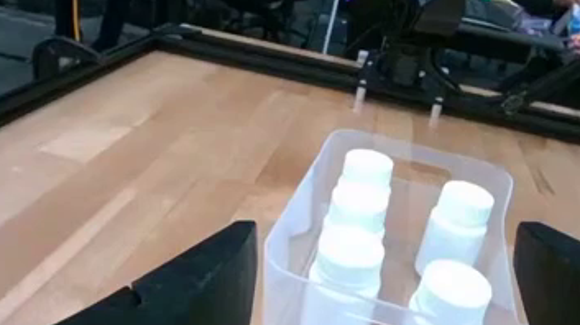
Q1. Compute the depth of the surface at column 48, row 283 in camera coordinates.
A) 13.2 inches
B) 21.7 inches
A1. A

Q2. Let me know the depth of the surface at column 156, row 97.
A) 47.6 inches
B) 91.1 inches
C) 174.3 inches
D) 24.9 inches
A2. D

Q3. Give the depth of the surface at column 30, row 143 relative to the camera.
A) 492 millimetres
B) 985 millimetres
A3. A

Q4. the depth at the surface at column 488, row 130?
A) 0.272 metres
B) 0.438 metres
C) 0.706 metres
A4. C

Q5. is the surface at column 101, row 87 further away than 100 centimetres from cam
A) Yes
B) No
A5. B

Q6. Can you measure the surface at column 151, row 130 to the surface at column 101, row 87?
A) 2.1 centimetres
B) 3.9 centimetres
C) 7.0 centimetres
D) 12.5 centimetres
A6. D

